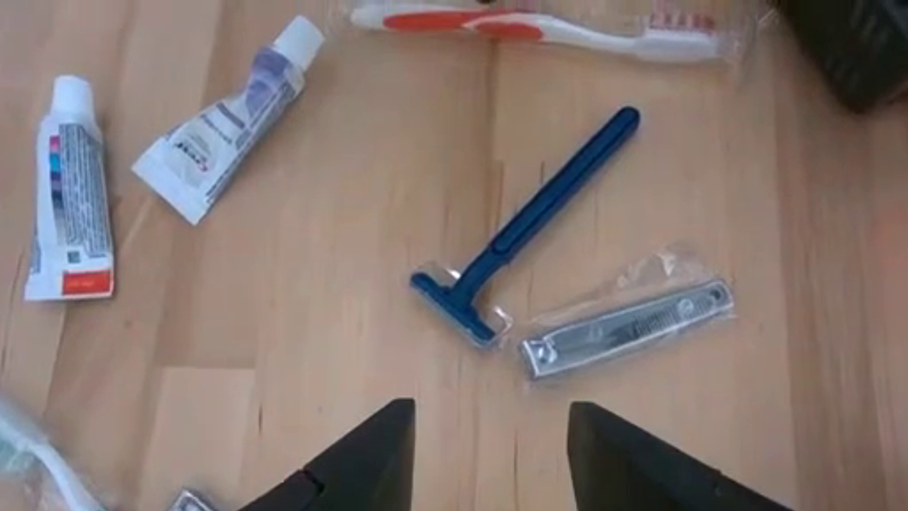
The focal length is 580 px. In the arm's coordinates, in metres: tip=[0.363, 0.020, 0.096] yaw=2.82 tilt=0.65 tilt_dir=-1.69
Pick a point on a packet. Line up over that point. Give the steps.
Packet: at (628, 327)
Where the gripper would land: (520, 453)
Offset right in the picture ≈ 0.040 m
Offset up in the picture ≈ 0.044 m
Picture right, in the arm's axes = (cos(yaw), sin(yaw)) = (cos(2.82), sin(2.82)) = (-0.949, 0.316)
Picture up, in the arm's axes = (-sin(yaw), cos(yaw)) = (-0.316, -0.949)
Move = offset right × picture right + offset up × picture up = 0.040 × (-0.949, 0.316) + 0.044 × (-0.316, -0.949) = (-0.052, -0.029) m
Target = tip + move = (0.363, 0.020) + (-0.052, -0.029) = (0.311, -0.009) m
Distance to move = √((-0.052)² + (-0.029)²) = 0.060 m
Lined up before moving (within 0.02 m)? 0.060 ≥ 0.02, so no
